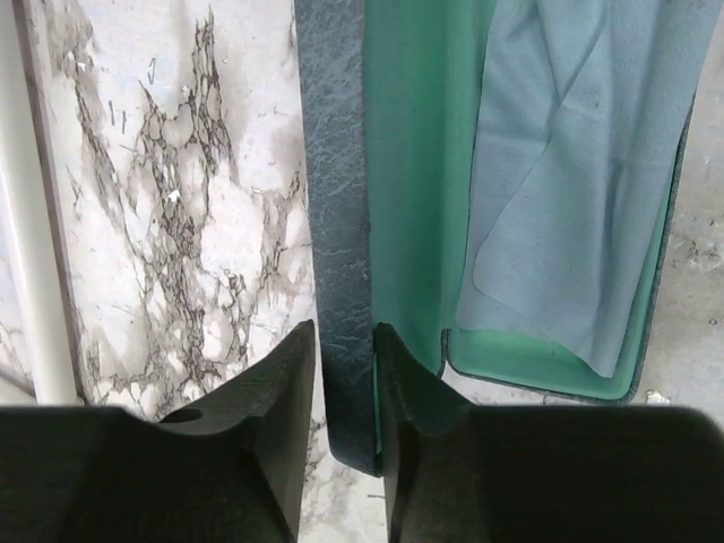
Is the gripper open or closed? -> The gripper is partly open, with its fingers on either side of the case's edge.
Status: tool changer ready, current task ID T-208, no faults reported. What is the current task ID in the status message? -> The current task ID is T-208.
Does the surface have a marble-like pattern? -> Yes, it does.
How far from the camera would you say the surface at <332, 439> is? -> 12.7 centimeters
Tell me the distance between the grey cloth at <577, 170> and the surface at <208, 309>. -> 20.4 centimeters
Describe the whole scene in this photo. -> Two dark gripper fingers reach in from the bottom edge, on either side of the edge of an open case with a dark grey outside and a green lining. A folded blue-grey cloth lies inside the case, which rests on a white surface with dark marble-like veins. A pale bar runs along the left side.
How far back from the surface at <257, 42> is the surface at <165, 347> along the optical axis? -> 10.0 centimeters
